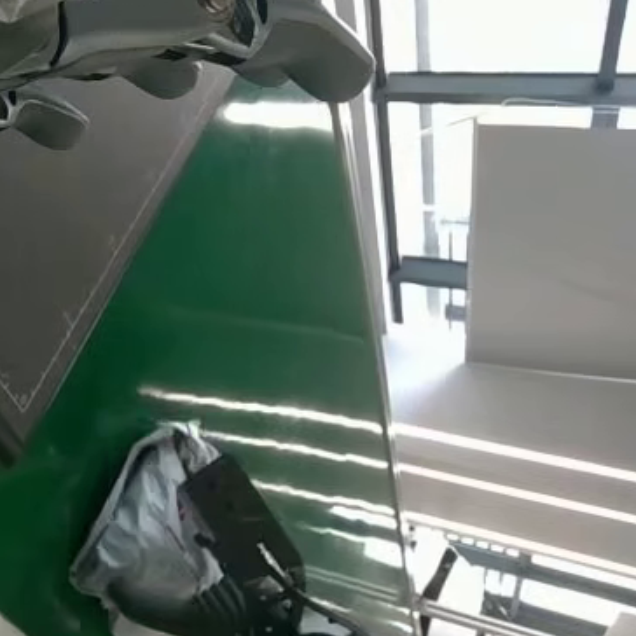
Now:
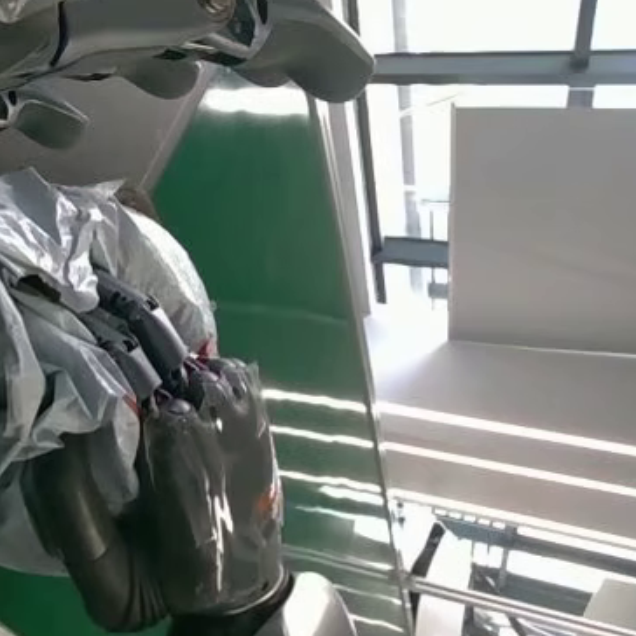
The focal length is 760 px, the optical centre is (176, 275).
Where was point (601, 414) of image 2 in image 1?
[620, 442]
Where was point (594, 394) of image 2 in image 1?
[613, 421]
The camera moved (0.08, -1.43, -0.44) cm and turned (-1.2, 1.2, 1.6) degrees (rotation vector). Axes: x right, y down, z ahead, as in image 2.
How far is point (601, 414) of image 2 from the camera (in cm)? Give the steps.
Match in image 1: (620, 442)
Lens distortion: small
Without the rotation = (620, 442) rotated by (1.2, -1.2, -1.6) degrees = (601, 411)
Disparity in y = 411 - 414 = -3 px, too small to triangulate
Depth ~ 430.4 cm
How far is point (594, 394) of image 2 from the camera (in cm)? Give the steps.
Match in image 1: (613, 421)
Lens distortion: small
Without the rotation = (613, 421) rotated by (1.2, -1.2, -1.6) degrees = (594, 391)
Disparity in y = 391 - 394 = -3 px, too small to triangulate
Depth ~ 433.0 cm
